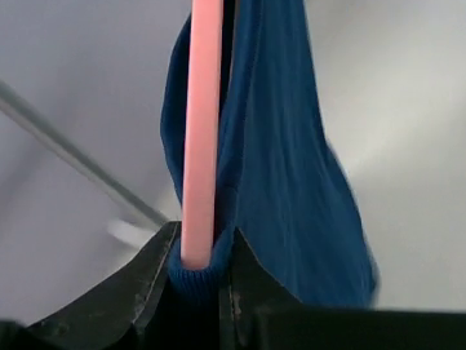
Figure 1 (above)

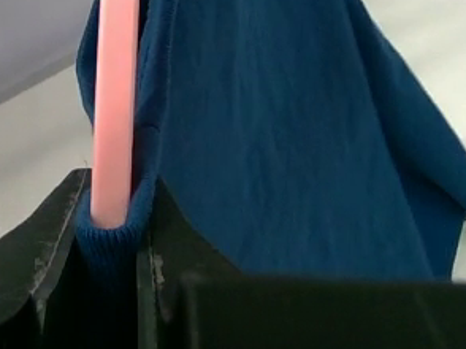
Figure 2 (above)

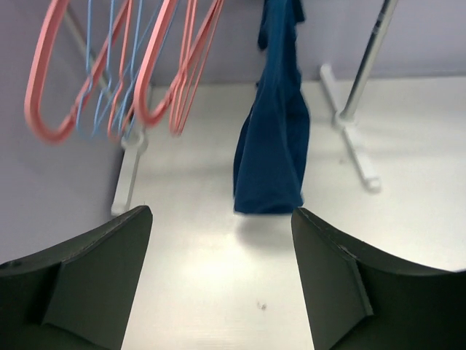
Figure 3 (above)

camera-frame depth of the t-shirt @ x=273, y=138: Depth: 353 millimeters.
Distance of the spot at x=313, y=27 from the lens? The depth is 671 millimeters.
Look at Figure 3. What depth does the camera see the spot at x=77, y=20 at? It's about 422 millimeters away.
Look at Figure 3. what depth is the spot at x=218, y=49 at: Approximately 723 millimeters.
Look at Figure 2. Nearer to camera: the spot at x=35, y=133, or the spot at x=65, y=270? The spot at x=65, y=270 is closer to the camera.
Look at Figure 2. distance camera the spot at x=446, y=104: 705 millimeters from the camera.
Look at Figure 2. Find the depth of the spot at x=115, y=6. Maybe 106 millimeters.
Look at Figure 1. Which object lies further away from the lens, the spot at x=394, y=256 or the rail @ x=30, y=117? The spot at x=394, y=256 is the more distant one.
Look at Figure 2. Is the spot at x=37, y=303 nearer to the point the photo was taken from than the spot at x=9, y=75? yes
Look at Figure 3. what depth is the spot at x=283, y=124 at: I'd estimate 347 millimeters.
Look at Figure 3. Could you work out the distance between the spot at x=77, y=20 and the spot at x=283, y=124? It's about 349 millimeters.
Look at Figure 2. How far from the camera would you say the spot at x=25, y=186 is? Close to 763 millimeters.
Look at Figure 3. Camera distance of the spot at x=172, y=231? Its depth is about 591 millimeters.
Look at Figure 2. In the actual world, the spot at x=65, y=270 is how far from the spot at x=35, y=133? roughly 745 millimeters
